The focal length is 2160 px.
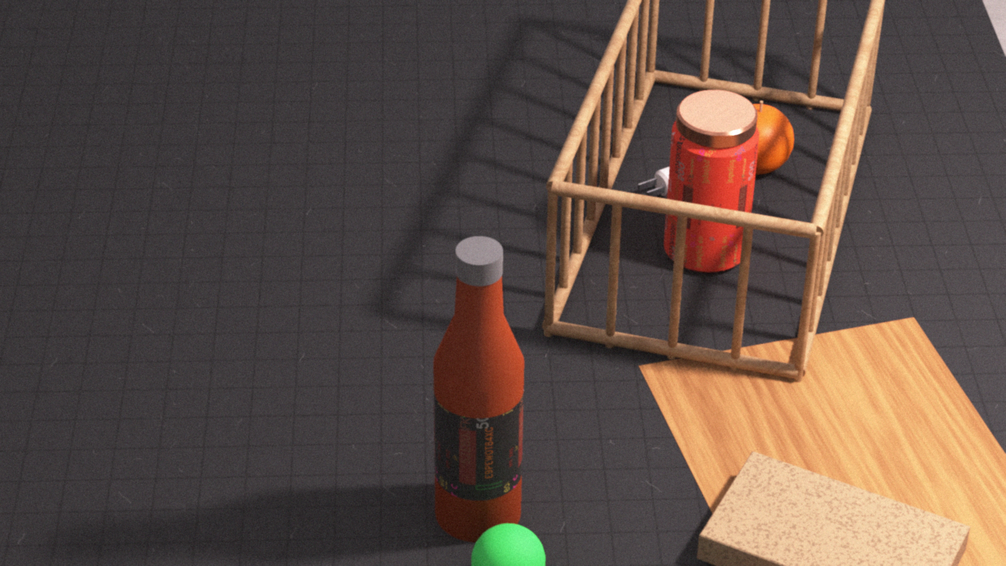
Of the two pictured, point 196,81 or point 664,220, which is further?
point 196,81

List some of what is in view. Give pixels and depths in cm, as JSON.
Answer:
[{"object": "bottle", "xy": [478, 401], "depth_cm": 140.7}]

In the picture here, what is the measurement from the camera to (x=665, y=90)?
1931 millimetres

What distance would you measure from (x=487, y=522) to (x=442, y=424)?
87 mm

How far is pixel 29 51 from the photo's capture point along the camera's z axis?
1971 mm

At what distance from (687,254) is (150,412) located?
0.440 meters

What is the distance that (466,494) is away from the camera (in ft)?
4.791

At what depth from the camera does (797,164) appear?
1844 millimetres

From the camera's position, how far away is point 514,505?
1.484 meters

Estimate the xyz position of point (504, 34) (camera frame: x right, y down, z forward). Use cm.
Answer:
(0.2, -23.0, 200.2)

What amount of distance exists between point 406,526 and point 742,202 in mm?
390

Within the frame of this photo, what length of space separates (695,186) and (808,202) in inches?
6.67

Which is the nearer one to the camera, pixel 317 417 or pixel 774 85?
pixel 317 417

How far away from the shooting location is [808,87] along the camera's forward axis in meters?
1.898

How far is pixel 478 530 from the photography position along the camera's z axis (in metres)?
1.480

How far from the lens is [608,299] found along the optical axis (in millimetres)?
1622

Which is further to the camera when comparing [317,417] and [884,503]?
[317,417]

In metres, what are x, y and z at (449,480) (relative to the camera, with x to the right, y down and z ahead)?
(-0.036, 0.133, 1.460)
